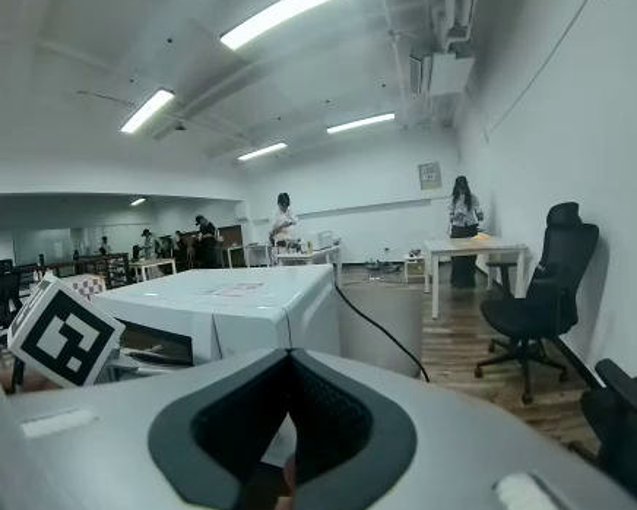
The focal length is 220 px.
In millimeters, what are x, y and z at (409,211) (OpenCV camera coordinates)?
(2057, -961, 4779)

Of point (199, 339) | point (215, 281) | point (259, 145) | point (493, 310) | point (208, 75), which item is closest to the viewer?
point (199, 339)

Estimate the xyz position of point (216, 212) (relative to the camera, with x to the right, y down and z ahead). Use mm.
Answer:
(-2815, -1173, 5669)

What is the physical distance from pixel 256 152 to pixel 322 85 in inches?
78.52

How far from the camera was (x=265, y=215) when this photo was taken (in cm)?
594.0

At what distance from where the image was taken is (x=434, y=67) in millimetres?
2052

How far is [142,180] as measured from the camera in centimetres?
344.0

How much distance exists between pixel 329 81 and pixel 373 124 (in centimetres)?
165.1

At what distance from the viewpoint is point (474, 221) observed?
9.682 ft

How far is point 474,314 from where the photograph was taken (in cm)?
229.3

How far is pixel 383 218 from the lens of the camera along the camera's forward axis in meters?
5.00

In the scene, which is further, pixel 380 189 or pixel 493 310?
pixel 380 189

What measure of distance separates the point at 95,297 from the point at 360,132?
17.604 feet

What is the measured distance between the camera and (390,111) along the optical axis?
323.5cm

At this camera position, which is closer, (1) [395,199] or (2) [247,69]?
(2) [247,69]

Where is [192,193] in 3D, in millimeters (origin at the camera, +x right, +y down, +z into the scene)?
(-2927, -1423, 4521)

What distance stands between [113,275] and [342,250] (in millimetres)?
5553

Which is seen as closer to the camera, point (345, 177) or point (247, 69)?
point (247, 69)

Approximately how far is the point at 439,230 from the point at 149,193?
6.19m

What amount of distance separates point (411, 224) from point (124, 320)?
5196mm

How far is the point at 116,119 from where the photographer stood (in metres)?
2.59

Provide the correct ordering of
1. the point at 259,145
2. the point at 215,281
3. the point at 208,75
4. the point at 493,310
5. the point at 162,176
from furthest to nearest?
the point at 259,145, the point at 162,176, the point at 208,75, the point at 493,310, the point at 215,281

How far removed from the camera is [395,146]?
14.982 feet
